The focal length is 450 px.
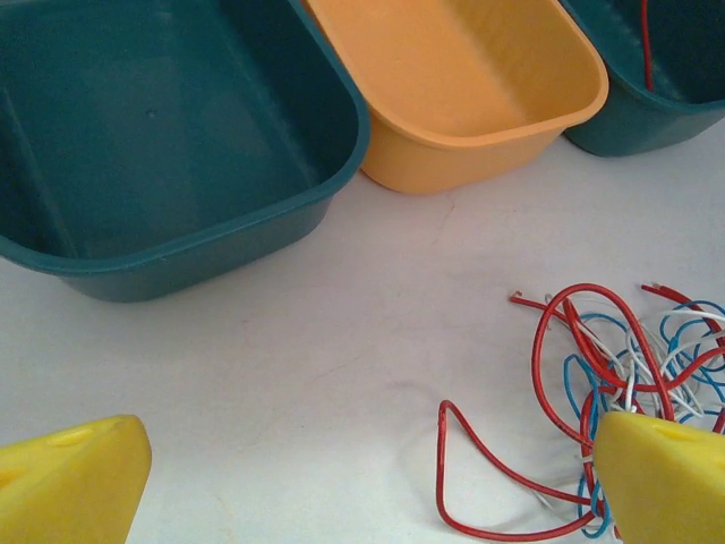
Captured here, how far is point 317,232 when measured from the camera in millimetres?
250

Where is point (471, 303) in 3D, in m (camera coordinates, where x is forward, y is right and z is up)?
(0.253, 0.062, -0.018)

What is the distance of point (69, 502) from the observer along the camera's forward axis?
0.235ft

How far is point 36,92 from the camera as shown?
0.798ft

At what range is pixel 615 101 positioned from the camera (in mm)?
278

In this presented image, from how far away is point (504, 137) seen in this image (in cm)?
22.2

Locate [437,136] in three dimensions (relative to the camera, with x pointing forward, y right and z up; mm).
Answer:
(212, 36, 64)

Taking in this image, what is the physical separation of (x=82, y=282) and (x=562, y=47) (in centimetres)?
30.1

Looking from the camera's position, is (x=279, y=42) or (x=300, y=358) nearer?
(x=300, y=358)

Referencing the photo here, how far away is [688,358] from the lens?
26.5 cm

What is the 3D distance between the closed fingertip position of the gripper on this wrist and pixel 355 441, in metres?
0.123

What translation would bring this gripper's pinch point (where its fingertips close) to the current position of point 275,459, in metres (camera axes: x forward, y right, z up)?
(0.104, -0.041, -0.049)

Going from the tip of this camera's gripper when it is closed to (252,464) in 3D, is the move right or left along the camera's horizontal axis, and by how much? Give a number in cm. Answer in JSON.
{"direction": "left", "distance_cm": 5.0}

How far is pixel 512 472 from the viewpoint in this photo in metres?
0.216

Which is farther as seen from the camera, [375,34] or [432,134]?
[375,34]

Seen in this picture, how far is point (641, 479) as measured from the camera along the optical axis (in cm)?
7.9

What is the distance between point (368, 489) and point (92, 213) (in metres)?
0.190

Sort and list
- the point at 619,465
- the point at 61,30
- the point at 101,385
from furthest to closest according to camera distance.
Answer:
the point at 61,30
the point at 101,385
the point at 619,465

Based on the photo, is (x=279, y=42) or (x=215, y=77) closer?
(x=279, y=42)

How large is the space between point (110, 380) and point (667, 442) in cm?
20.5

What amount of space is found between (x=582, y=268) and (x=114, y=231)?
271 millimetres

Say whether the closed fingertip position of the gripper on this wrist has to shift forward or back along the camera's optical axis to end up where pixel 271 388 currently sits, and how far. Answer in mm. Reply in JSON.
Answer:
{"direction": "forward", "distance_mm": 116}

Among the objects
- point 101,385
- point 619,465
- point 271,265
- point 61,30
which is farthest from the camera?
point 61,30

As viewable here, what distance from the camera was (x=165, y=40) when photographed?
0.279 meters

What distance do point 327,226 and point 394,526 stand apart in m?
0.154

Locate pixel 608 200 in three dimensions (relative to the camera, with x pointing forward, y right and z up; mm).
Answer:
(313, 174, 50)

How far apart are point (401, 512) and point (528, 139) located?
20.0 centimetres
